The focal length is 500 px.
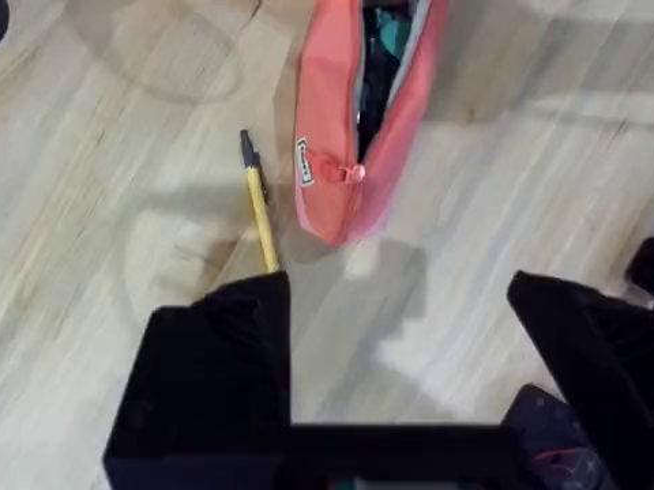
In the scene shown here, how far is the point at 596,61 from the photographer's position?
0.474 m

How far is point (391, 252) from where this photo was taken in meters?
0.448

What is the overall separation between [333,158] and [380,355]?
0.189 m

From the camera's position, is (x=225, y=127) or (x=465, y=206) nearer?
(x=225, y=127)

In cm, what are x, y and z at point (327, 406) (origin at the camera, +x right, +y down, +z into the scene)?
(0.0, 14.3, 44.0)

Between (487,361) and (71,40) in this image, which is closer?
(71,40)

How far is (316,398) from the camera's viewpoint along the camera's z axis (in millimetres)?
438

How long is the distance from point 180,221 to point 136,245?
0.043m

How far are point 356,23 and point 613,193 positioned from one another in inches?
11.49

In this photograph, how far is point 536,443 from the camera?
458 millimetres

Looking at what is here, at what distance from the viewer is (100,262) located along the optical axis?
411 millimetres

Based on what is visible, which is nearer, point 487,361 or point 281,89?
point 281,89

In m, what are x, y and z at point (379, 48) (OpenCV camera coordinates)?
(0.042, -0.162, 0.415)

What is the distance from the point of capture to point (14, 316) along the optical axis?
1.315 feet

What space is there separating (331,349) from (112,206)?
0.746ft

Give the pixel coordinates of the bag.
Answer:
(367, 116)

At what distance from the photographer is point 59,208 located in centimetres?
40.6

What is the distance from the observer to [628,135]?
479 millimetres
